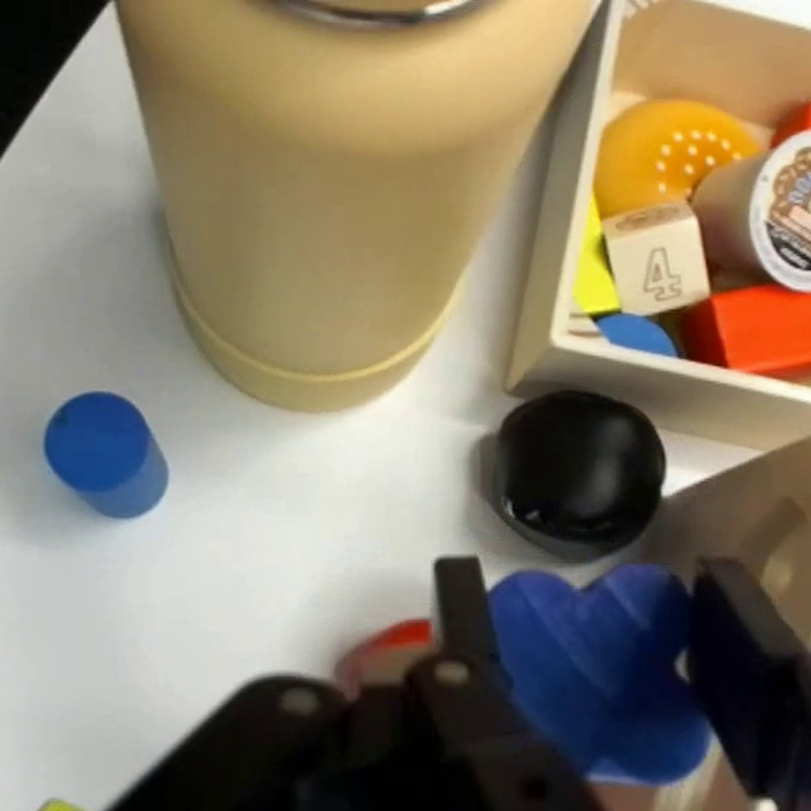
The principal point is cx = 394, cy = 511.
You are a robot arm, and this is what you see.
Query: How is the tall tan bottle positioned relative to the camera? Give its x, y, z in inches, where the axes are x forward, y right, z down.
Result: (6.8, -0.4, -2.6)
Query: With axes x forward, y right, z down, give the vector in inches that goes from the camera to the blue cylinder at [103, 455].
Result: (11.5, -3.2, -0.6)
